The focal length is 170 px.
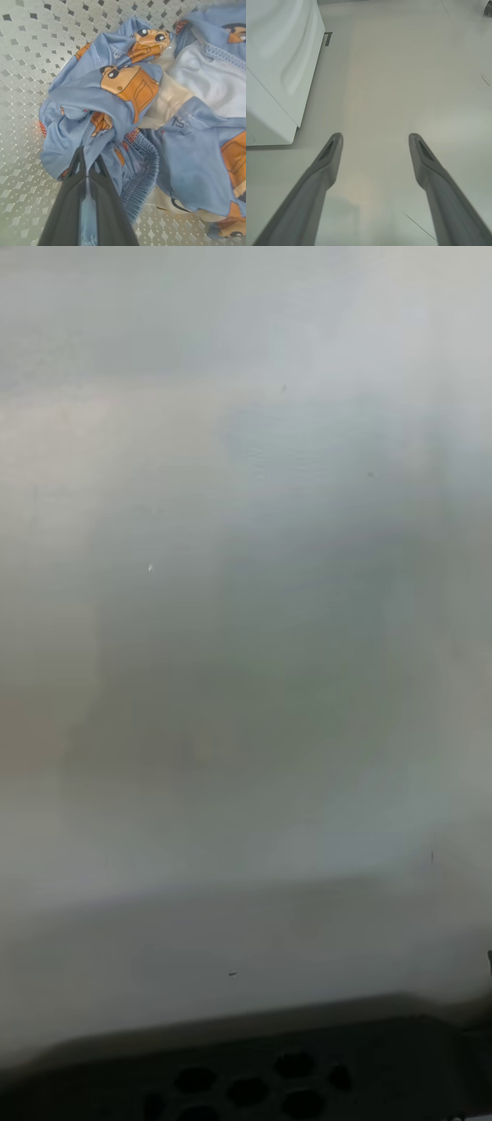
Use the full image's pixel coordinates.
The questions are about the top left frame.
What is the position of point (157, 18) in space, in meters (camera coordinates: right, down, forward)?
(0.027, -0.083, 0.144)

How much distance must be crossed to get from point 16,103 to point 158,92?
11.8cm

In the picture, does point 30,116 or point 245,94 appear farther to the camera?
point 30,116

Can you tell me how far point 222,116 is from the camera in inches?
5.03

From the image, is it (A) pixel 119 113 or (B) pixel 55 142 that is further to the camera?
(B) pixel 55 142

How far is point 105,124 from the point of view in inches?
4.79

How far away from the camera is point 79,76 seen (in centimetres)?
13.5

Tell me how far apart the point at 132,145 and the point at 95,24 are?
0.347 feet

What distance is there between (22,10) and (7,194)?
0.449ft

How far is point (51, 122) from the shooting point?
0.494 ft

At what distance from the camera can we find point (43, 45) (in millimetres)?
129

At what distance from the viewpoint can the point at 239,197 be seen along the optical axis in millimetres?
129

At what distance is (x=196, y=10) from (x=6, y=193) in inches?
8.09

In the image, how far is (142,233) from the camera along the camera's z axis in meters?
0.161

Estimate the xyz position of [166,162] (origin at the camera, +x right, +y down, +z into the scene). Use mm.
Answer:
(33, 32, 143)

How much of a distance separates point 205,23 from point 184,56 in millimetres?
24

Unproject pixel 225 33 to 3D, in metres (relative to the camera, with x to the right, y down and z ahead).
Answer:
(0.069, -0.060, 0.130)

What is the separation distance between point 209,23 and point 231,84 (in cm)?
4.7

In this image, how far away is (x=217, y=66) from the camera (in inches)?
5.18

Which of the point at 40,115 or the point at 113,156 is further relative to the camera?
the point at 40,115

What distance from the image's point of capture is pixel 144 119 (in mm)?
145
